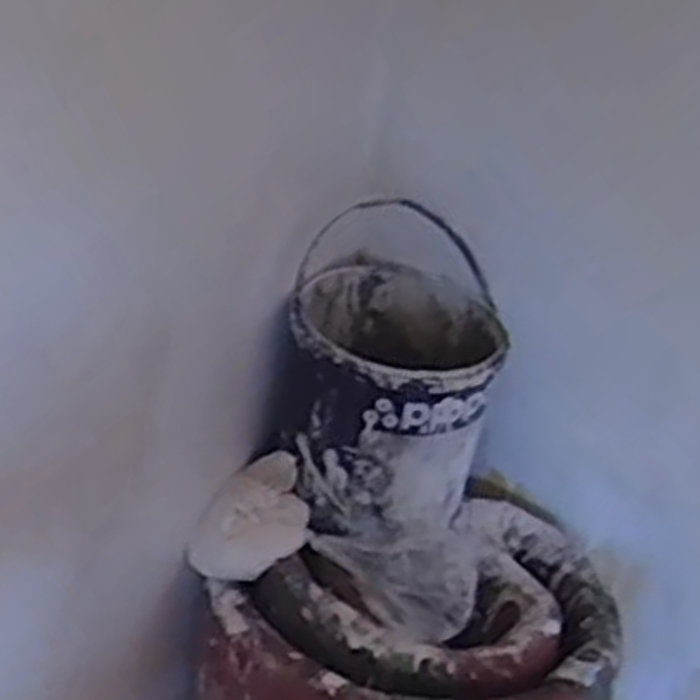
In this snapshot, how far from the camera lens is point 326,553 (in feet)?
3.166

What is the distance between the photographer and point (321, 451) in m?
0.960

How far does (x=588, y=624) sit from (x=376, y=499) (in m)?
0.203

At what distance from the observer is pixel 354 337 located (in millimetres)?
1081

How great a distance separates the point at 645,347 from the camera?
959 millimetres

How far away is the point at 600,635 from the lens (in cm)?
93.1

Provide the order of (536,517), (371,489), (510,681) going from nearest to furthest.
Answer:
(510,681) → (371,489) → (536,517)

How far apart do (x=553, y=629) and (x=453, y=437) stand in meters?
0.177

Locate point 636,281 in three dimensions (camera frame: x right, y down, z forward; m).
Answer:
(0.226, -0.053, 0.929)

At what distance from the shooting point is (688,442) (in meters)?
1.007

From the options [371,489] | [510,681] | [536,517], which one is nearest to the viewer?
[510,681]

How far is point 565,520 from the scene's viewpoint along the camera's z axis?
1.122 meters

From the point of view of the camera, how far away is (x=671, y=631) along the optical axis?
3.644 ft

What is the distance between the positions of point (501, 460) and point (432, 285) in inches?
7.67

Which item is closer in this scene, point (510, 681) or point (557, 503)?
point (510, 681)

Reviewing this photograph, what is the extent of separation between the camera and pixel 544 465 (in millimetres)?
1090

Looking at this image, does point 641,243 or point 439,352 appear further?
point 439,352

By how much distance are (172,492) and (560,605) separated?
1.130 ft

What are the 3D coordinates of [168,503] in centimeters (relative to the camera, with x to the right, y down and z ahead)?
(-15.4, 13.1, 95.6)

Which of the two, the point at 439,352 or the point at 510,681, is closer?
the point at 510,681

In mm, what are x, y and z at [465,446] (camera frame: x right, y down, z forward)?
(98, 83, 978)

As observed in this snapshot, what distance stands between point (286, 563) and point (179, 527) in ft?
0.338

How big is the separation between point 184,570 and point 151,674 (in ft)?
0.331
